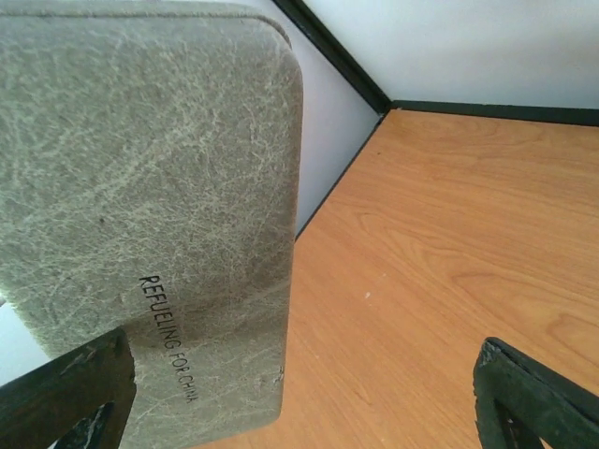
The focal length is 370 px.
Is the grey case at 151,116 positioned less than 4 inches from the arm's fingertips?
Yep
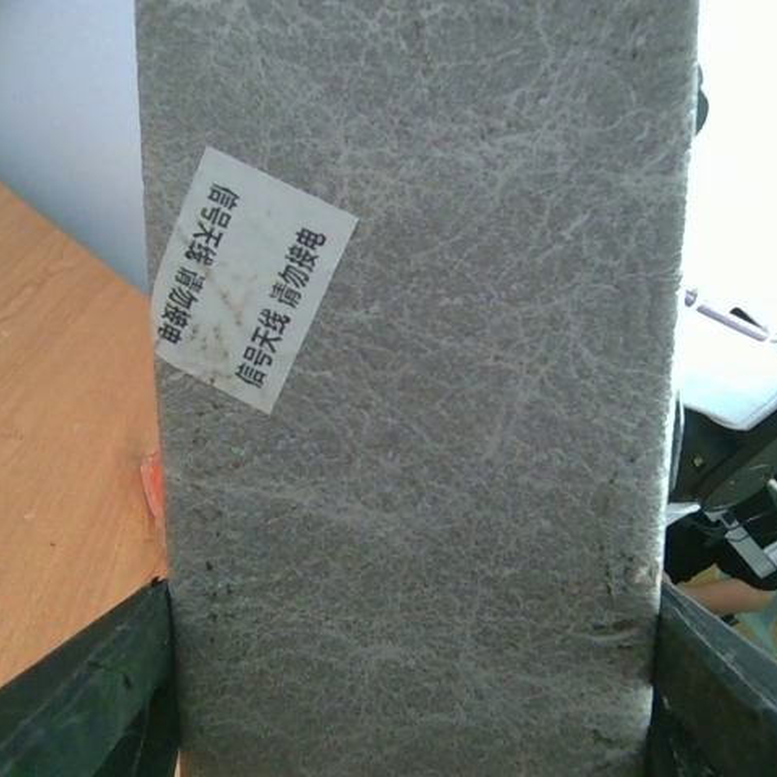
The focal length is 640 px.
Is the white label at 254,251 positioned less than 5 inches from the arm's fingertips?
Yep
